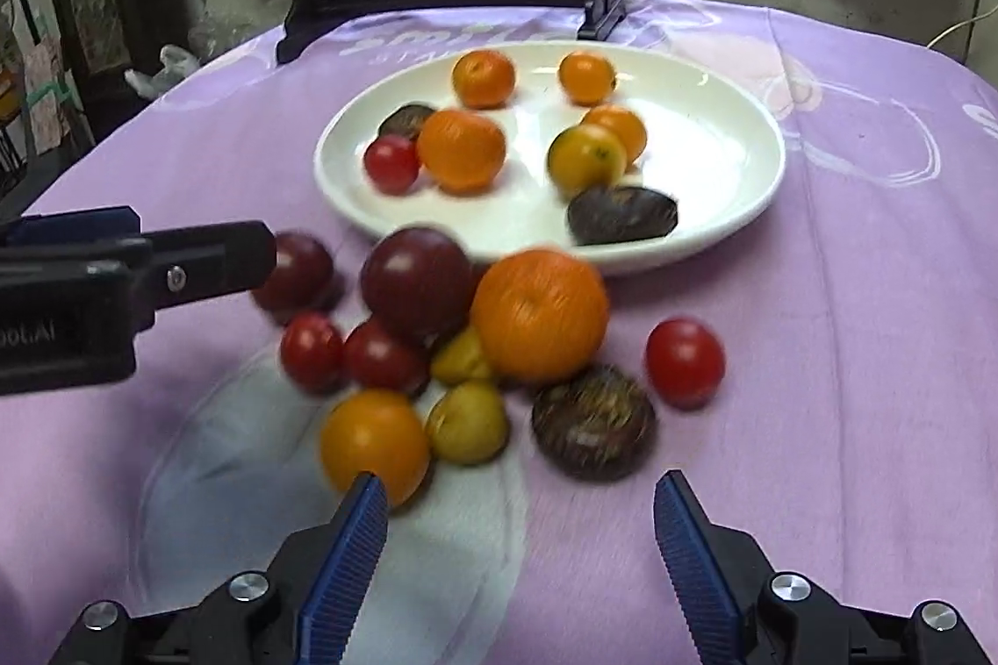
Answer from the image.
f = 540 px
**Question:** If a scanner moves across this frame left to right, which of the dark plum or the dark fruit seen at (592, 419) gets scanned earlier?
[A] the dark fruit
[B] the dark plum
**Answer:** [B] the dark plum

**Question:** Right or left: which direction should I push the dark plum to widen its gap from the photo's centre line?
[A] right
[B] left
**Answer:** [B] left

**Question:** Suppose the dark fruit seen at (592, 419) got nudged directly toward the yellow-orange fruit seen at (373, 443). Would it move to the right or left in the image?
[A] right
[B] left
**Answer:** [B] left

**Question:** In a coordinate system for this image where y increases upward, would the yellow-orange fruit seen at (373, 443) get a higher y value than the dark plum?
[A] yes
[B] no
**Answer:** [B] no

